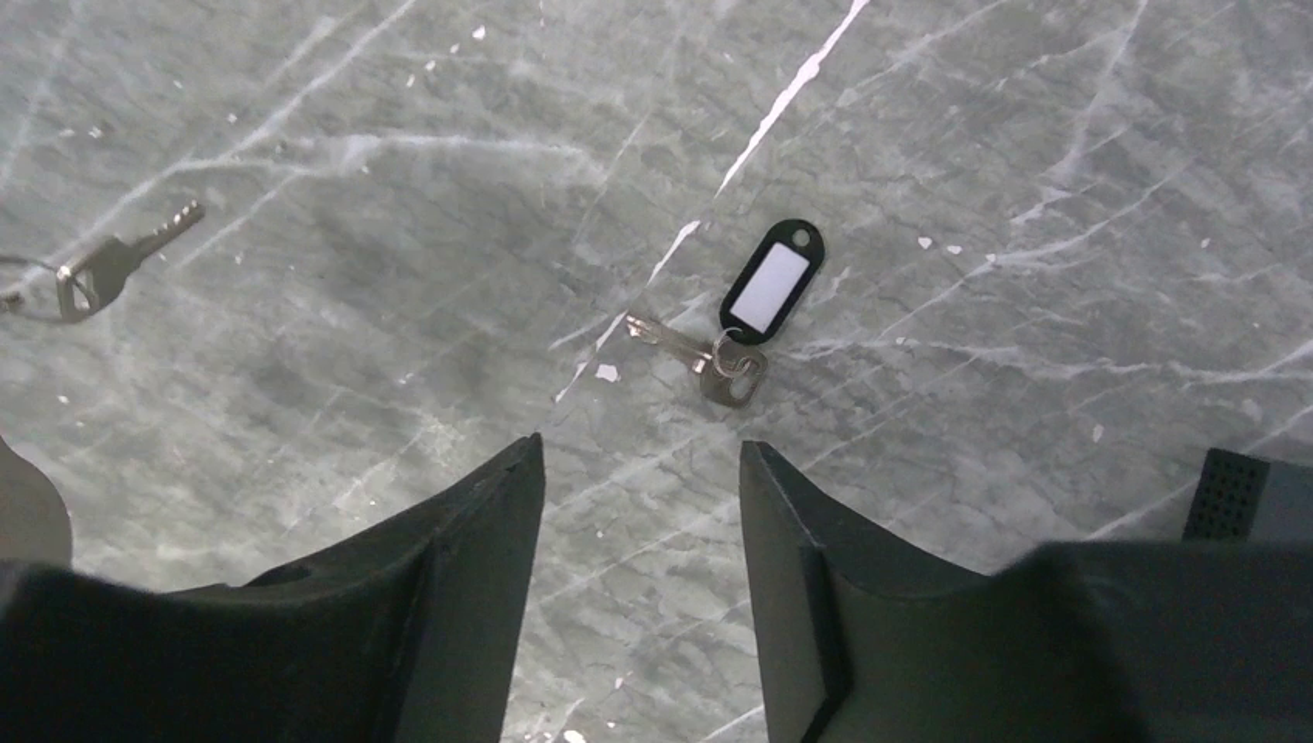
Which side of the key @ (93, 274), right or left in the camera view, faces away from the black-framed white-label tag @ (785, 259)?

left

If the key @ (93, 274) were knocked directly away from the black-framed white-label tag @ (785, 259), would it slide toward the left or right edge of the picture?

left

